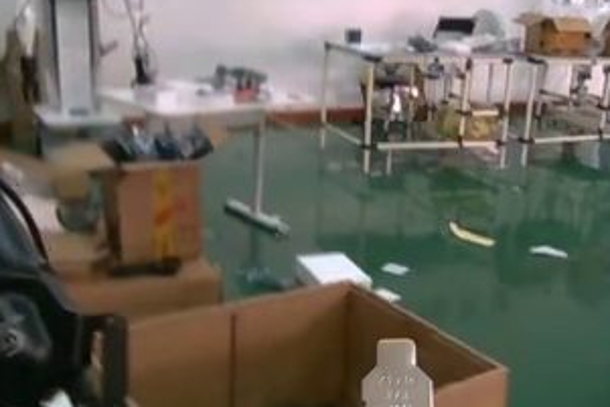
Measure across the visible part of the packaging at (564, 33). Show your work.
True span ≈ 41.8 cm
Edge pixels: (525, 33), (592, 33)
Span in the image = 592 - 525 = 67 px
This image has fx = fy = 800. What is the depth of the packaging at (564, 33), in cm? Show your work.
Distance from the camera = focal length × true span / span in the image = 800 × 41.8 / 67 = 499.1 cm
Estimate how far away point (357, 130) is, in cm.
576.1
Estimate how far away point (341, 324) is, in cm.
86.3
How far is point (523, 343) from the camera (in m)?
2.753
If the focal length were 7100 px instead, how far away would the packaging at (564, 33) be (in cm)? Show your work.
Distance from the camera = focal length × true span / span in the image = 7100 × 41.8 / 67 = 4429.6 cm
